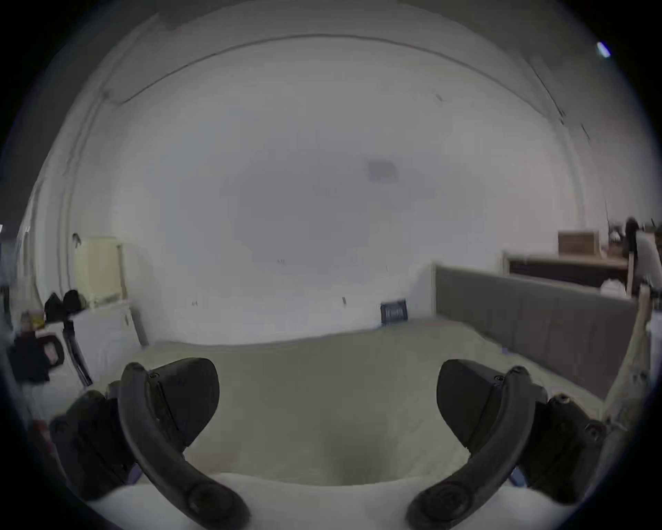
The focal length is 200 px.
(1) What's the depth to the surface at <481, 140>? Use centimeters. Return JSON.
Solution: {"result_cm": 118.1}
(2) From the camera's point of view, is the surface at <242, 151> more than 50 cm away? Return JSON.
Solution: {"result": true}
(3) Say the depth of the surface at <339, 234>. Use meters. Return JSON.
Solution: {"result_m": 1.131}
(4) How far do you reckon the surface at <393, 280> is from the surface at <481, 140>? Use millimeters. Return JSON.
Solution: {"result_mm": 1562}
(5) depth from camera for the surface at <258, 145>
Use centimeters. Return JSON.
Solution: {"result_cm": 107.3}
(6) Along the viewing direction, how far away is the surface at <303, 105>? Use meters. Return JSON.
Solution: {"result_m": 1.072}
